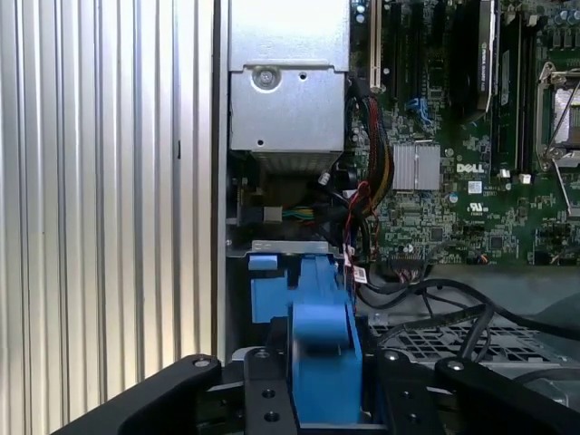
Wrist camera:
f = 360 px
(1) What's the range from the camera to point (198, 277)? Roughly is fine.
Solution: Estimated at 36 cm.
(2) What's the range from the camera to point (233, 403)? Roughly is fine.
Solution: Estimated at 11 cm.
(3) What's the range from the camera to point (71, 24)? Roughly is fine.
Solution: Estimated at 36 cm.
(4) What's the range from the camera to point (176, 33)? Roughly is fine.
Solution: Estimated at 36 cm.
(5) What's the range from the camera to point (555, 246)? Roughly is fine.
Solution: Estimated at 34 cm.
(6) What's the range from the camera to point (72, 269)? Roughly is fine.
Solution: Estimated at 36 cm.
